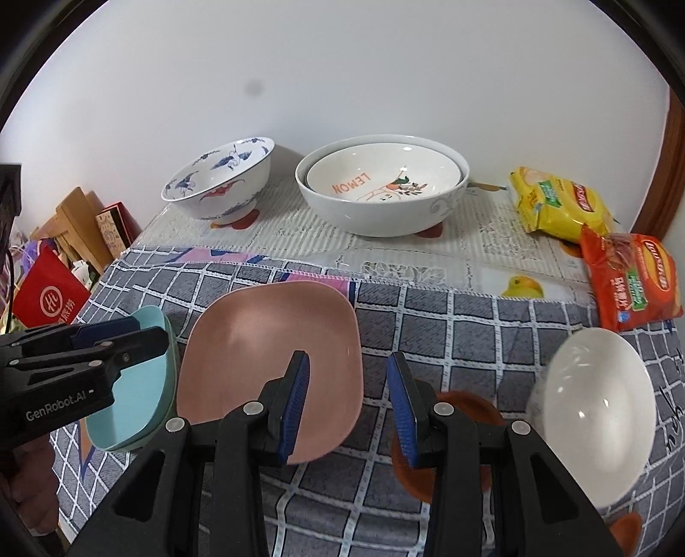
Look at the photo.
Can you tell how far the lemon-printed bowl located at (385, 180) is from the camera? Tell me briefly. 13 inches, roughly.
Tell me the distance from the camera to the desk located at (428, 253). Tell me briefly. Estimated at 10 inches.
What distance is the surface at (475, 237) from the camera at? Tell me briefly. Depth: 11 inches.
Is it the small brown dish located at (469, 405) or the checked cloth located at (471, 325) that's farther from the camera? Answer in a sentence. The checked cloth lies farther out.
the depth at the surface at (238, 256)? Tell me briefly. 11 inches, roughly.
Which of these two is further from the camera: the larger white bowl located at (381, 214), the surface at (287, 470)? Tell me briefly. The larger white bowl located at (381, 214), by depth.
